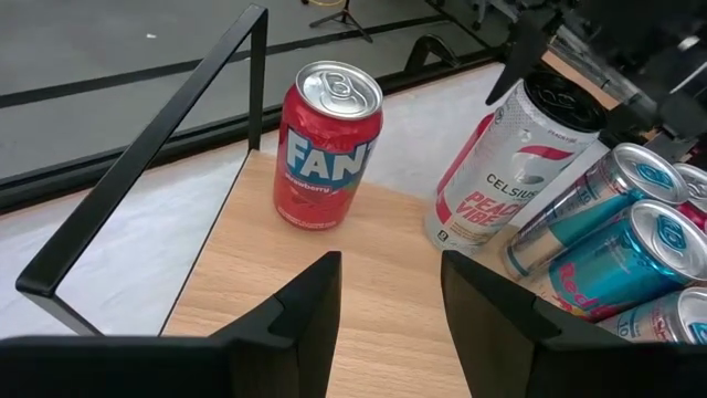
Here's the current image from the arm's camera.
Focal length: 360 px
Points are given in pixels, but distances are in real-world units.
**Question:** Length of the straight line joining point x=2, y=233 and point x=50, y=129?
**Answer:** 1.342 m

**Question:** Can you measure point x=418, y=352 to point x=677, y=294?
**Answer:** 0.151 m

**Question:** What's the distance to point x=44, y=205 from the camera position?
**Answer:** 0.297 m

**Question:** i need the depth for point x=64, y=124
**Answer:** 1.311 m

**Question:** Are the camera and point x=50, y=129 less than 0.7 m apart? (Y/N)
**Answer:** N

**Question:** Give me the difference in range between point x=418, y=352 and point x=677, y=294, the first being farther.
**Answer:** 0.076 m

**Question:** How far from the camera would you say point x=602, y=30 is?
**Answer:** 0.264 m

